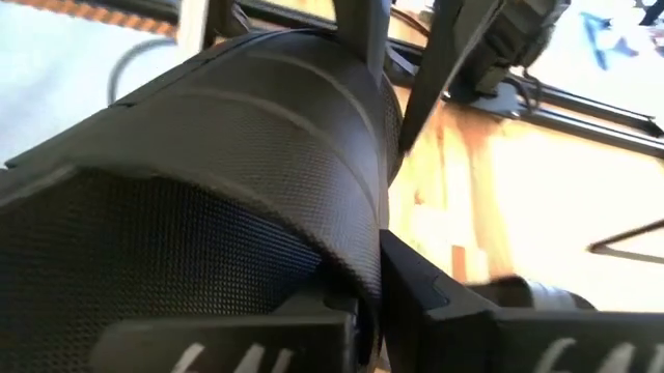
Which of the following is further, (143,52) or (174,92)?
(143,52)

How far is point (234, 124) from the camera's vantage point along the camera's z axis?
0.072m

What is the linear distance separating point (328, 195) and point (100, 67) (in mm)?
422

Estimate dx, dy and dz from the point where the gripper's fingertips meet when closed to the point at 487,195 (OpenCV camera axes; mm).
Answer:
(172, -10, 305)

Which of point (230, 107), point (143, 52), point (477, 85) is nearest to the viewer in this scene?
point (230, 107)

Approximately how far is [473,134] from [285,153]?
17.19 inches

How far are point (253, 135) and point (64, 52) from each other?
43.9 centimetres

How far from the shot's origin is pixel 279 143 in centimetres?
7.3

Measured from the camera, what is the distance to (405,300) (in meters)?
0.068

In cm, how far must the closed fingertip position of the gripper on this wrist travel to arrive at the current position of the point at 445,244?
28.3

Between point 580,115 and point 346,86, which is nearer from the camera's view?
point 346,86

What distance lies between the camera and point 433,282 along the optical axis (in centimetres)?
7.1

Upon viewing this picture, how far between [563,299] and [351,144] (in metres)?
0.317

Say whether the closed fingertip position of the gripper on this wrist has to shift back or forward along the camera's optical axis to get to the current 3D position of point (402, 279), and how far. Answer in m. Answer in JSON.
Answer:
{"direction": "back", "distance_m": 0.037}

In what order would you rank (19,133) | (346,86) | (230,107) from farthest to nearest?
(19,133), (346,86), (230,107)

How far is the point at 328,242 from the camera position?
0.063 meters

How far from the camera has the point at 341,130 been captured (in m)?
0.092

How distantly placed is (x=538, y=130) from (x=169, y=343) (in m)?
0.565

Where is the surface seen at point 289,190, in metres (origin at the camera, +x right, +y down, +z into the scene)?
(-0.009, 0.000, 0.065)

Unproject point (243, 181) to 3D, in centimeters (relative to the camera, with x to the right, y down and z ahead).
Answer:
(-1.7, -0.1, 6.1)

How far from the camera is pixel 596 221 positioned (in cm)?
43.8

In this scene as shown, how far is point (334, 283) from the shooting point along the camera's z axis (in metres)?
0.069

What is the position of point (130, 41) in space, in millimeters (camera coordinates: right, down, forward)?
(-248, -174, 395)

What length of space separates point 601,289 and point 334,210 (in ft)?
1.503

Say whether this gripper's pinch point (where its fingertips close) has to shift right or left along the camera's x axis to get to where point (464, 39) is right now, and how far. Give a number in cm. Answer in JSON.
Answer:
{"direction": "right", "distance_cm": 2.5}

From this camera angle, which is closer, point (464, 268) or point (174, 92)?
point (174, 92)

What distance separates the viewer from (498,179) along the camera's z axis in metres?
0.430
